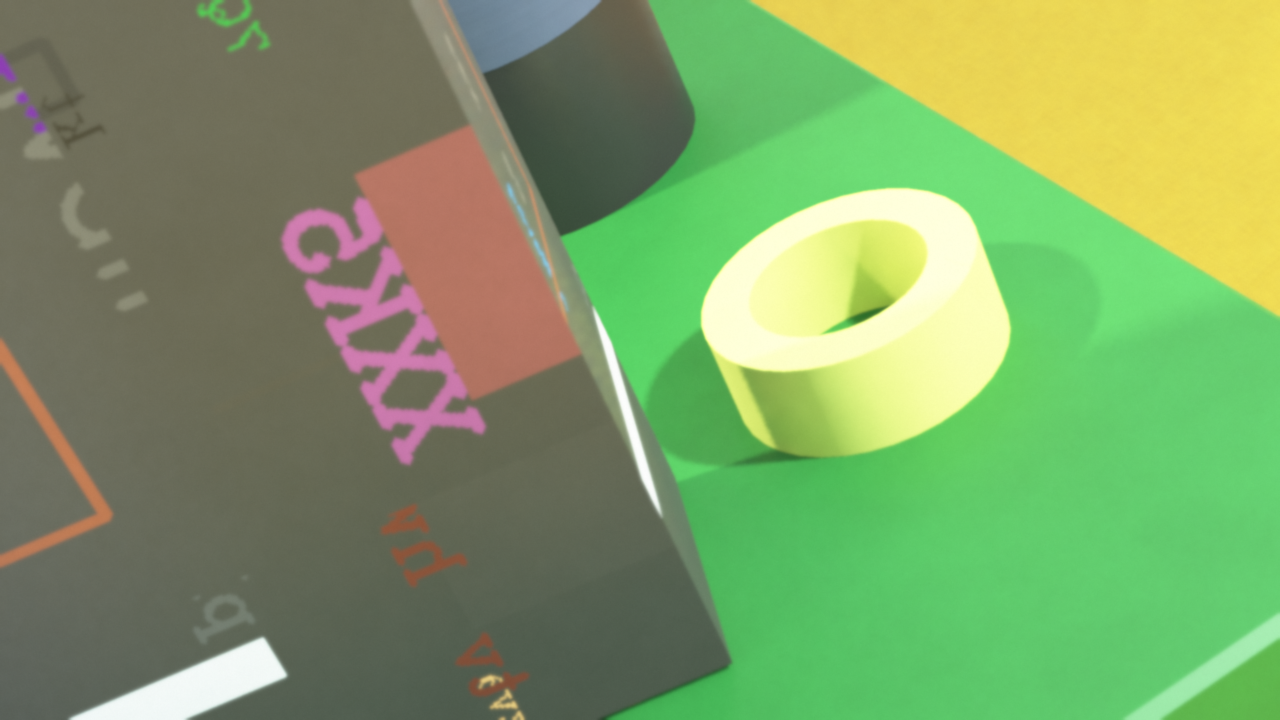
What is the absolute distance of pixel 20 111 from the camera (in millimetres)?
344

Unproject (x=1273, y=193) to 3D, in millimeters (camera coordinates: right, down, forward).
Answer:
(412, -108, 1732)

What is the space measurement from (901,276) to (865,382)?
3.9 cm

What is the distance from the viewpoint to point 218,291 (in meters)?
0.363

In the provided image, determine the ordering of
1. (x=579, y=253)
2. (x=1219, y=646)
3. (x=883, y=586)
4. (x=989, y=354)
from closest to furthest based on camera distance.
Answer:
(x=1219, y=646)
(x=883, y=586)
(x=989, y=354)
(x=579, y=253)

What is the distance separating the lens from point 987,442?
43.2 cm

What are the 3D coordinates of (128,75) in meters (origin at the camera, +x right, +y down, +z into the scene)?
(-0.066, -0.037, 0.344)

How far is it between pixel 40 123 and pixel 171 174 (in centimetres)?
1.8

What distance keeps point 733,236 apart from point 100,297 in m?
0.176

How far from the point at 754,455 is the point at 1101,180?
4.604ft

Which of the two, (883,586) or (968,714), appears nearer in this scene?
(968,714)

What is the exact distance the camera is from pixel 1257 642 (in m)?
0.376

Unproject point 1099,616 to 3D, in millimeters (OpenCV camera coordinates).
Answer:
(67, 38, 390)

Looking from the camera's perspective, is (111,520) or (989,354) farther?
(989,354)

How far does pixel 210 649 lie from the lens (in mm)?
394

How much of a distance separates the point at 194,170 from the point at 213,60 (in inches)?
0.64

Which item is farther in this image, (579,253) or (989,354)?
(579,253)

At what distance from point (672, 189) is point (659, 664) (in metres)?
0.149

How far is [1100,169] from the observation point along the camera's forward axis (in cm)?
182.9

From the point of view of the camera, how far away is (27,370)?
36.4 centimetres

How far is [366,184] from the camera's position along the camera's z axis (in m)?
0.358

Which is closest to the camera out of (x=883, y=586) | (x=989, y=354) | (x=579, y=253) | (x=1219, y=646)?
(x=1219, y=646)

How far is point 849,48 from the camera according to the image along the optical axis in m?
2.093
